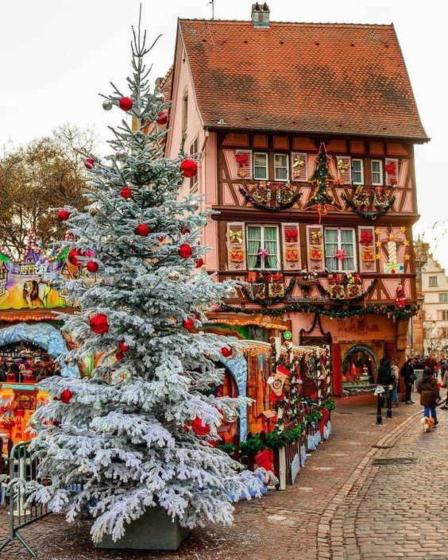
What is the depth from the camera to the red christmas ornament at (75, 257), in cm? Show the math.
Opposite edges: (74, 248), (74, 266)
Actual size across the line of sight: about 21.5 cm
Size in pixels = 266 - 248 = 18 px
Focal length: about 750 px
Depth = focal length * actual size / size in pixels = 750 * 21.5 / 18 = 895.8 cm
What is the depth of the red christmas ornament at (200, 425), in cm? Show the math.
Opposite edges: (192, 420), (207, 434)
Actual size across the line of sight: about 22.4 cm
Size in pixels = sqrt((207 - 192)^2 + (434 - 420)^2) = 21 px
Depth = focal length * actual size / size in pixels = 750 * 22.4 / 21 = 800.0 cm
